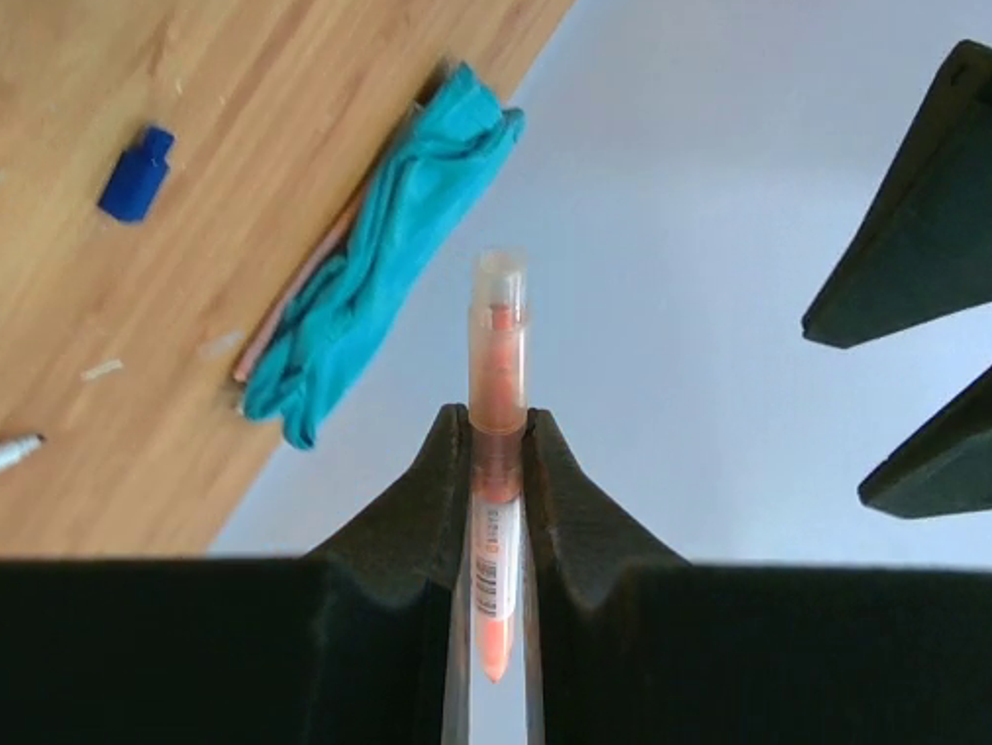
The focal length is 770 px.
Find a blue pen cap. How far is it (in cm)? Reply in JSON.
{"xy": [140, 175], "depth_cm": 25.2}
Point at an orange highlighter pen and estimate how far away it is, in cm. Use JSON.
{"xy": [500, 308], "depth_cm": 11.1}
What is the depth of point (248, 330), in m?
0.47
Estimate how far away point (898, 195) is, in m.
0.18
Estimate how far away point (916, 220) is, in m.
0.18
